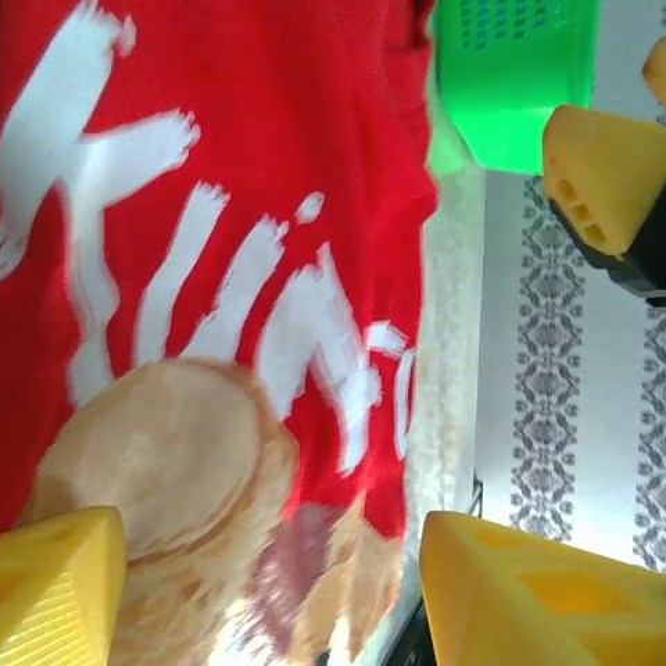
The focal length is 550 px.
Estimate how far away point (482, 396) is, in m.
0.697
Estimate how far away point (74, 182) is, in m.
0.089
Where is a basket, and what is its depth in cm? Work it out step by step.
Position in the image: (516, 58)
Edge pixels: (439, 87), (591, 87)
Size in the image = 591 - 439 = 152 px
Actual size ≈ 9.8 cm
Depth = focal length · actual size / size in the image = 550 · 9.8 / 152 = 35.5 cm
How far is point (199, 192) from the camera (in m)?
0.116
